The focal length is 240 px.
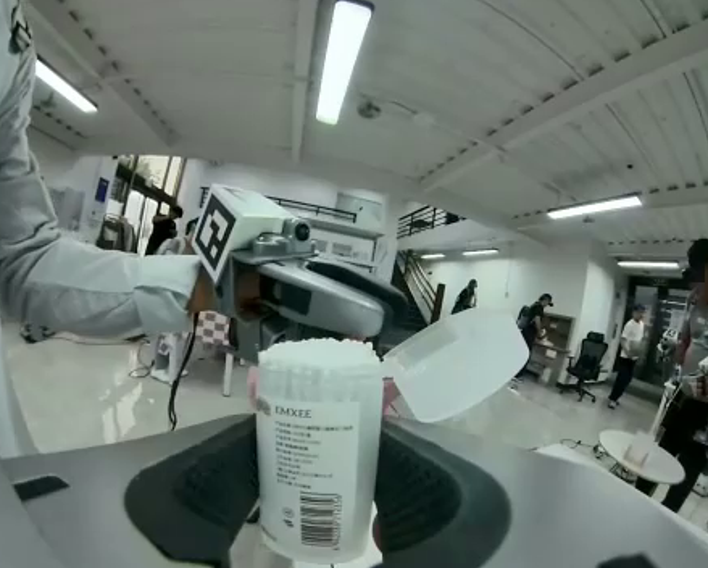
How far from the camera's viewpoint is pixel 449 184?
394.9 centimetres

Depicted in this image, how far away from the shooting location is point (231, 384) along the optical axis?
2224 millimetres

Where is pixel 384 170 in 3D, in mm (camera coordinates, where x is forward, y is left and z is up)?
(3898, -531, 1865)

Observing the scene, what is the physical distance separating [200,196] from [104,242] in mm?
5575

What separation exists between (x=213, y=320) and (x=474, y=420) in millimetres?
2919

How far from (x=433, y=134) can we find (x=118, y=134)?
492.8cm

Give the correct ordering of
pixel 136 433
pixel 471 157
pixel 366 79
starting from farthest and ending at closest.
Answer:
pixel 471 157
pixel 366 79
pixel 136 433

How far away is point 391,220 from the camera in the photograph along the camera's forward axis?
4.13 meters

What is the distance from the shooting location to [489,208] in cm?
441.8

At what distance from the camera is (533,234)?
4669 mm

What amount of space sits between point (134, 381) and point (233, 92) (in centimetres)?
326.7

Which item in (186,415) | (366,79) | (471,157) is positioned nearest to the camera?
(186,415)

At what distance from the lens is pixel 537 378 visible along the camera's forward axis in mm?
4338

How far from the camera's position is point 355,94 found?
221.1 cm

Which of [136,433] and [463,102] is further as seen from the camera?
[463,102]

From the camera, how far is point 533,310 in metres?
4.32

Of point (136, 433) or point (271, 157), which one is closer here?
point (136, 433)

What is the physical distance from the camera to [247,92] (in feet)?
7.28

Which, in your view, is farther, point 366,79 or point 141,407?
point 366,79

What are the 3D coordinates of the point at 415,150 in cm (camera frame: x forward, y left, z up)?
(315.7, -86.4, 180.5)

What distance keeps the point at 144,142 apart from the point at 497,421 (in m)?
6.59

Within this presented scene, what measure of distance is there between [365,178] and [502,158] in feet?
6.70

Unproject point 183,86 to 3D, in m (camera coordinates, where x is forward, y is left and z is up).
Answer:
(1.978, 1.850, 2.316)
